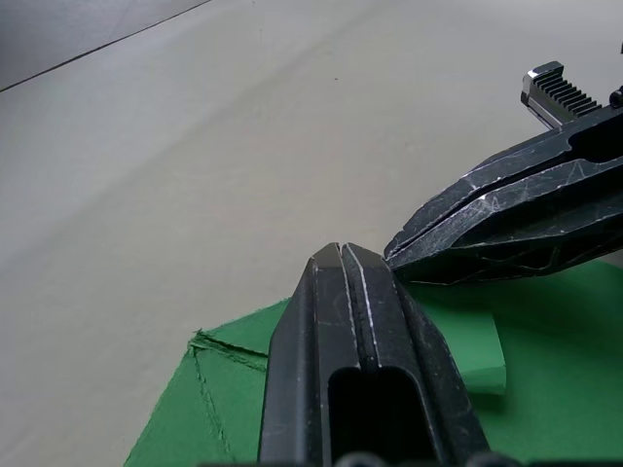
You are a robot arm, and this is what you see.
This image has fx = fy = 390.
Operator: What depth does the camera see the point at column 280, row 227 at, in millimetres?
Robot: 111 mm
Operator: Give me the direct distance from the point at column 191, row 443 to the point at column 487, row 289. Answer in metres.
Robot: 0.083 m
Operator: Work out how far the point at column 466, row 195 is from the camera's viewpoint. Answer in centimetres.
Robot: 9.4 cm
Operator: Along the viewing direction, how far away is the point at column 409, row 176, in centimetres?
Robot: 12.8 cm
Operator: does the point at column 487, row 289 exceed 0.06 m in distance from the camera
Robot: yes
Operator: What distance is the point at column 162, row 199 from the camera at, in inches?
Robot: 4.4 in
